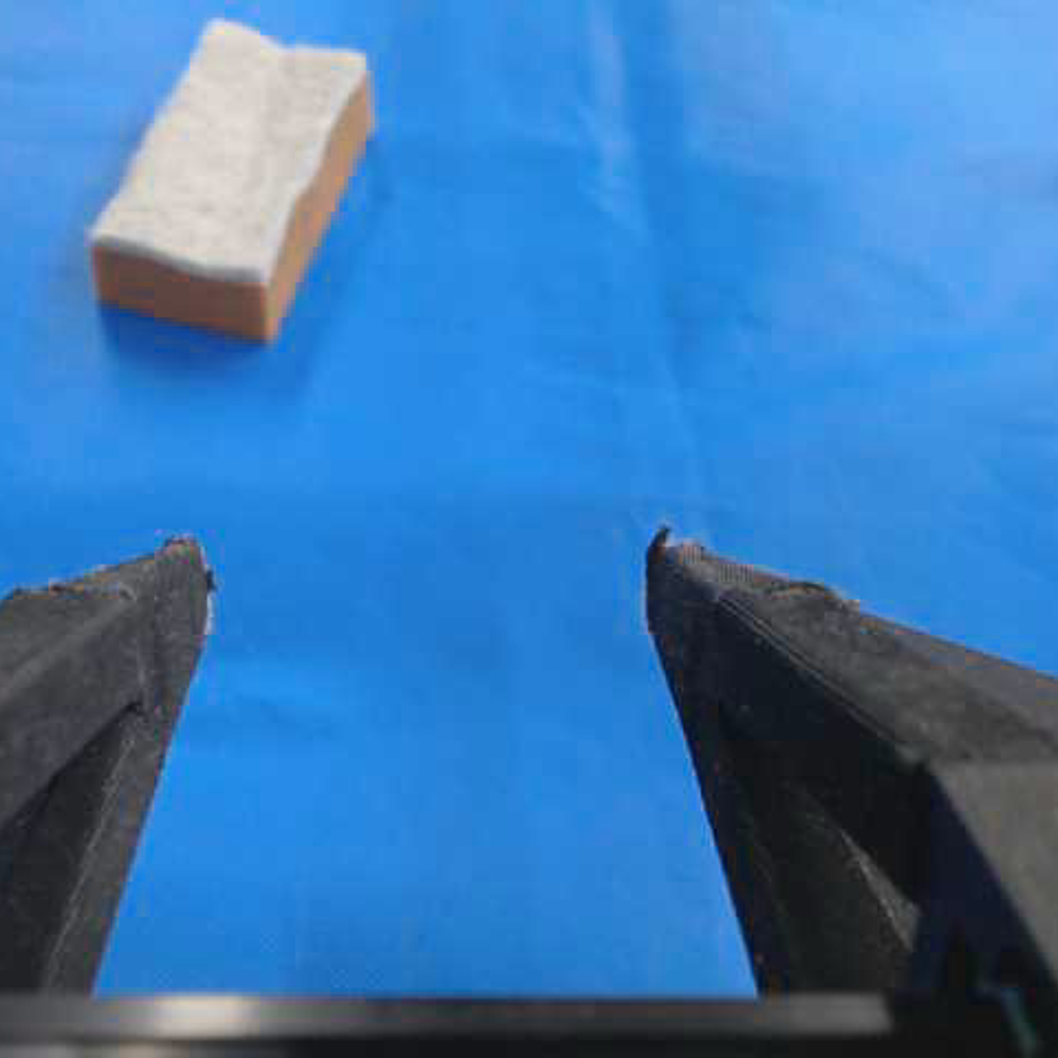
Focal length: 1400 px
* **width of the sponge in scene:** 6.1 cm
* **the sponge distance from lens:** 40.3 cm
